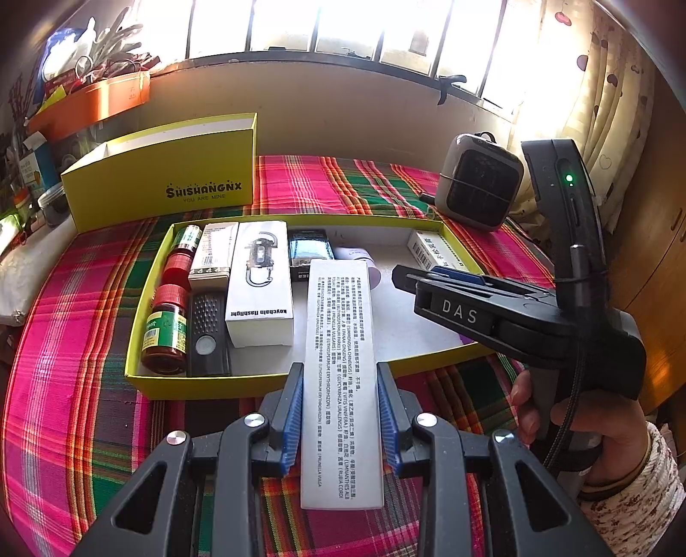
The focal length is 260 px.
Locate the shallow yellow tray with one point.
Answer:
(275,384)

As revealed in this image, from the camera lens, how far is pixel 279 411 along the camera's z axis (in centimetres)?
8.3

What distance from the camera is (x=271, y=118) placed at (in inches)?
17.74

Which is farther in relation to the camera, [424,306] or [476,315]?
[424,306]

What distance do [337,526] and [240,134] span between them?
1.102ft

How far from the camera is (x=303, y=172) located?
379 mm

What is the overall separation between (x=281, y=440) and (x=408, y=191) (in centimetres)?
41.8

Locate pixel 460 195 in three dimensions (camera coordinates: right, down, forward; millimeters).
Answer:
(167, -147, 318)

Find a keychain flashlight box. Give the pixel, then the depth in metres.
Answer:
(260,285), 0.164 metres

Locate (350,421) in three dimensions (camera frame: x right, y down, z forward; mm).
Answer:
(4, 48, 96)

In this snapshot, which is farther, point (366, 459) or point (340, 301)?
point (340, 301)

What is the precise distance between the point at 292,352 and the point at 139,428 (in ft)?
0.390

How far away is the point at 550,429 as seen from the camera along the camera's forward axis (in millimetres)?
95

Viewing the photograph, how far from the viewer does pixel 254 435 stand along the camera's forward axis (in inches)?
2.83

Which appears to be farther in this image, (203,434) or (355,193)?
(355,193)

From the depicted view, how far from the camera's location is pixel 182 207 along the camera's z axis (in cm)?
26.0

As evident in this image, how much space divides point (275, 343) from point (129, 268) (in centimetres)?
17.6

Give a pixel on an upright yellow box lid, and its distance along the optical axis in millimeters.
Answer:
(172, 180), 230 millimeters

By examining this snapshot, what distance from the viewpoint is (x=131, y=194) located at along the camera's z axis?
22.0 centimetres

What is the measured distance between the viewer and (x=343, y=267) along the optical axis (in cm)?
14.3
